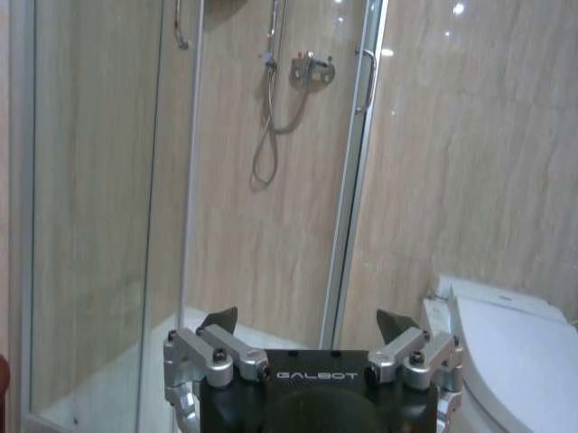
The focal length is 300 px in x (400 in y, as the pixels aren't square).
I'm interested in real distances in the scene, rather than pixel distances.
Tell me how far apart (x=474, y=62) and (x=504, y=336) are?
0.85 meters

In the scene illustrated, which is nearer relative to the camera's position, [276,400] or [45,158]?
[276,400]

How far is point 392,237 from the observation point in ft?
4.54

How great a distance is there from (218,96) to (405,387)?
1503mm

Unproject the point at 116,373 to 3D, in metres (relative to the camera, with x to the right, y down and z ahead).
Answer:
(-0.494, 0.328, 0.819)

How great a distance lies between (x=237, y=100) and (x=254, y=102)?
8.9 cm

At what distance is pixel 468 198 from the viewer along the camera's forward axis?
1.31m

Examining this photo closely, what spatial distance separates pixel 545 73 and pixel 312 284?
118.7 centimetres

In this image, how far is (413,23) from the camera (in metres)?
1.29

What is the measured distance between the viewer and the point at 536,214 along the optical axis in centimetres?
125.7

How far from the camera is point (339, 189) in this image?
4.340 feet

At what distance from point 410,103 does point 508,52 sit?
405mm

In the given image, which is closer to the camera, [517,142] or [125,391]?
[125,391]

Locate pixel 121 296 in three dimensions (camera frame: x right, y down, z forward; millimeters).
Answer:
(-471, 163, 803)

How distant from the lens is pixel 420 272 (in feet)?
4.50

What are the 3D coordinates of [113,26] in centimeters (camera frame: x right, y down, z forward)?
(-45.5, -36.1, 74.2)

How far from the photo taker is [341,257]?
1.05 m

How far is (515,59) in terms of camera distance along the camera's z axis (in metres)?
1.23

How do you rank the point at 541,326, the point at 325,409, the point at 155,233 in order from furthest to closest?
the point at 541,326, the point at 155,233, the point at 325,409

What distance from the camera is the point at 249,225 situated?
1.50 metres

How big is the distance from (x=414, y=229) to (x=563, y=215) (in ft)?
1.92

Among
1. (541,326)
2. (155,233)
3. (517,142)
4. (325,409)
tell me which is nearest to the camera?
(325,409)

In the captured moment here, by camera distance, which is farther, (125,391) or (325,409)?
(125,391)
